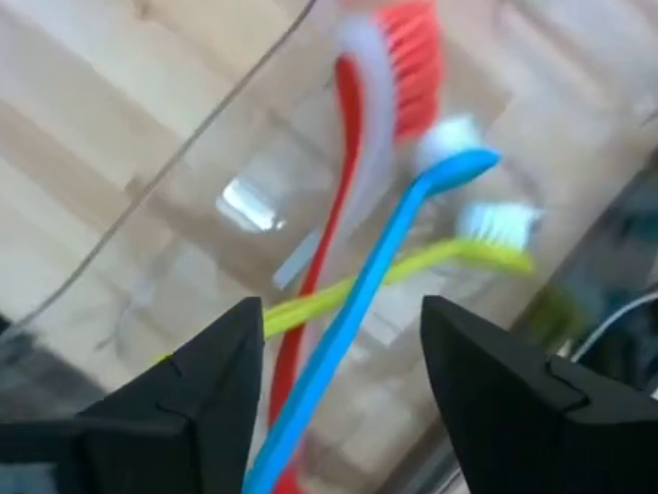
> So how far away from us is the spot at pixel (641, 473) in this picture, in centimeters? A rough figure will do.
5
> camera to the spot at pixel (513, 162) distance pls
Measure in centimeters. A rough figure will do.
26
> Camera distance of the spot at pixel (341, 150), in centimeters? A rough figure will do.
26
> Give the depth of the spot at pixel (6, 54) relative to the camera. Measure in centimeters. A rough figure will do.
24
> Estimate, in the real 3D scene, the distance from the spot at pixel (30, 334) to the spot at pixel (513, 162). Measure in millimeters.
287
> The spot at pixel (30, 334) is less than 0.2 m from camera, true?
no
